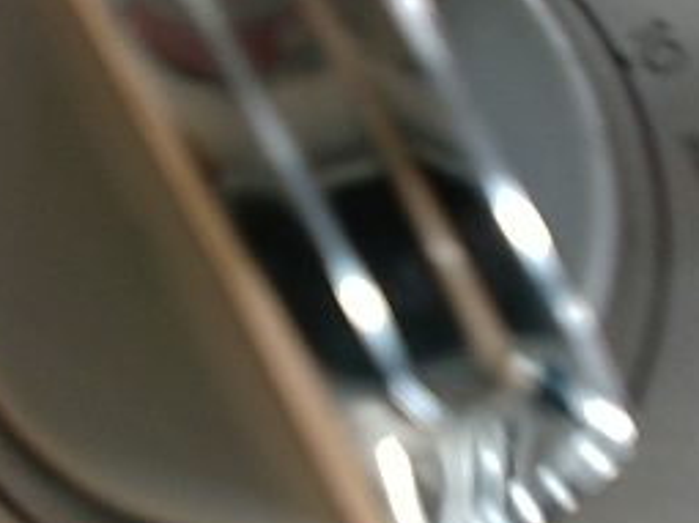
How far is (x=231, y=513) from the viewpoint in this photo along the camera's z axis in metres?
0.044

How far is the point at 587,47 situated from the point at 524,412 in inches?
0.89

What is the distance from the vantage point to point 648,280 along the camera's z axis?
0.158ft

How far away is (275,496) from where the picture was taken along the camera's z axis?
4.4 cm

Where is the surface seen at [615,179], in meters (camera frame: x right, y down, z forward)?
(0.016, -0.005, 0.049)

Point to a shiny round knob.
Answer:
(338, 280)

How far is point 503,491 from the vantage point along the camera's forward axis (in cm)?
4.5

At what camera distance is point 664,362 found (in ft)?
0.155

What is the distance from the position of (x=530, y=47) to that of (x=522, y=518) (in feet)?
0.090

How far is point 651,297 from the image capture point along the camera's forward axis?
48 mm

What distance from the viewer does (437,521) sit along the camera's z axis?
0.044 meters

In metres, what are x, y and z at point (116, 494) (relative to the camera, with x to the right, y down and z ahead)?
(-0.012, 0.012, 0.044)

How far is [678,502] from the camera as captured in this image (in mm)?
45
